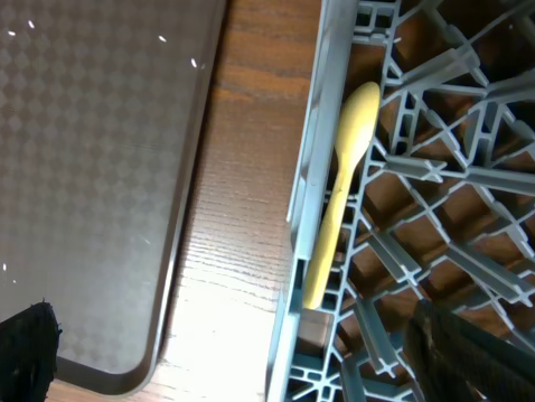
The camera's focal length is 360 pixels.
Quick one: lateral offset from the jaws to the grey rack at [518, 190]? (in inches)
About 7.3 inches to the right, I think.

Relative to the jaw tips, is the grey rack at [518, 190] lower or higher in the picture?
In the picture, the grey rack at [518, 190] appears higher than the jaw tips.

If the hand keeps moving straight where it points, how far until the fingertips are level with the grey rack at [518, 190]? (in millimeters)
139 millimeters forward.

